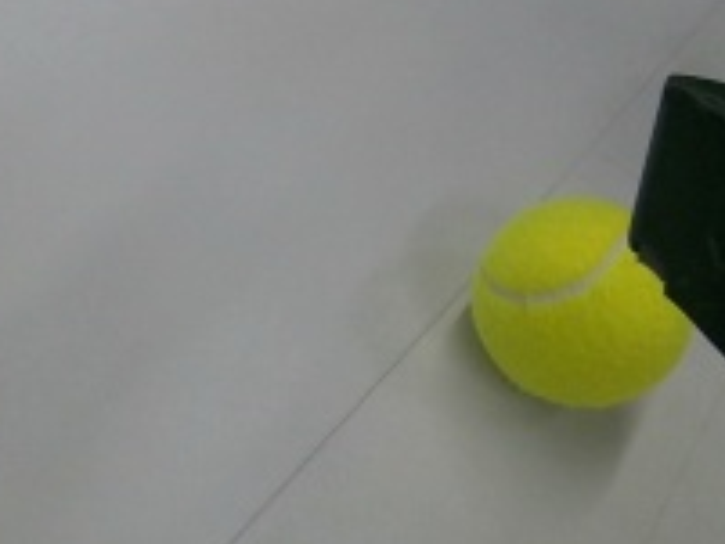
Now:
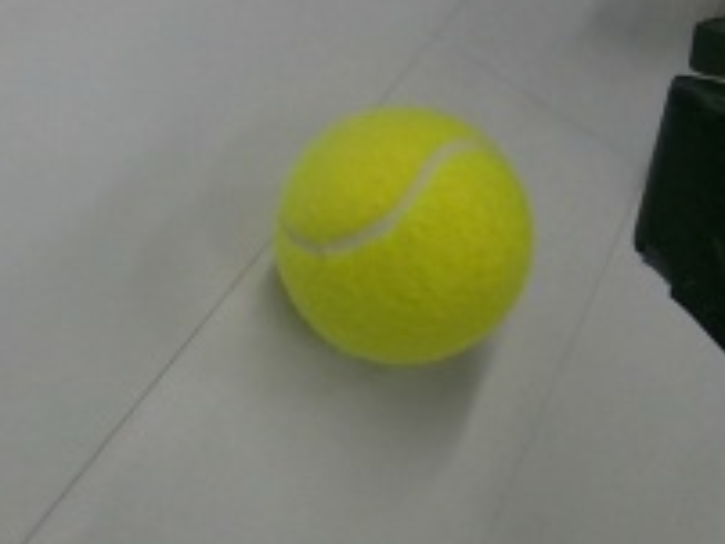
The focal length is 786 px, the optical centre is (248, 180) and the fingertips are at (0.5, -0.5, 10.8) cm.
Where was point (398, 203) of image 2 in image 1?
[593, 269]
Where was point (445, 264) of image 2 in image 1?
[628, 322]
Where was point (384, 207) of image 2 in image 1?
[581, 271]
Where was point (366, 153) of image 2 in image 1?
[563, 228]
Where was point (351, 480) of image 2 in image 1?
[525, 498]
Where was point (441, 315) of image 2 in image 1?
[620, 363]
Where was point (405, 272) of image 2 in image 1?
[595, 324]
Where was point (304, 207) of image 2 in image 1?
[510, 266]
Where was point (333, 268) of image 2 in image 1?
[534, 315]
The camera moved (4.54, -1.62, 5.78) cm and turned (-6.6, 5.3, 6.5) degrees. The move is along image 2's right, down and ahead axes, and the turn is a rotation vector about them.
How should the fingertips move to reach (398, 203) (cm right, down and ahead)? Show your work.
In image 1: (593, 269)
Lens distortion: small
With the camera's turn undone = (593, 269) rotated by (6.6, -5.3, -6.5) degrees = (511, 143)
Shift in x = 511 - 398 = 113 px
Pixels from centre = 511 - 248 = 263 px
Depth = (focal length * move right - pixels from centre * move ahead) / shift = (786 * 4.54 - 263 * 5.78) / 113 = (3568.44 - 1520.14) / 113 = 2048.3 / 113 = 18.1 cm
Right of the camera = (x - centre x) * depth / focal length = (398 - 248) * 18.1 / 786 = 3.5 cm
Down from the camera = (y - centre y) * depth / focal length = (203 - 180) * 18.1 / 786 = 0.5 cm
From the fingertips = (right, down, depth) - fingertips = (3.5, 0.5, 18.1) - (0.5, -0.5, 10.8) = (3.0, 1.0, 7.3) cm
Between the fingers? no
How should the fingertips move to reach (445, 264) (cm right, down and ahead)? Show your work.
In image 1: (628, 322)
Lens distortion: small
With the camera's turn undone = (628, 322) rotated by (6.6, -5.3, -6.5) degrees = (546, 189)
Shift in x = 546 - 445 = 101 px
Pixels from centre = 546 - 248 = 298 px
Depth = (focal length * move right - pixels from centre * move ahead) / shift = (786 * 4.54 - 298 * 5.78) / 101 = (3568.44 - 1722.44) / 101 = 1846 / 101 = 18.3 cm
Right of the camera = (x - centre x) * depth / focal length = (445 - 248) * 18.3 / 786 = 4.6 cm
Down from the camera = (y - centre y) * depth / focal length = (264 - 180) * 18.3 / 786 = 2.0 cm
From the fingertips = (right, down, depth) - fingertips = (4.6, 2.0, 18.3) - (0.5, -0.5, 10.8) = (4.1, 2.5, 7.5) cm
Between the fingers? no
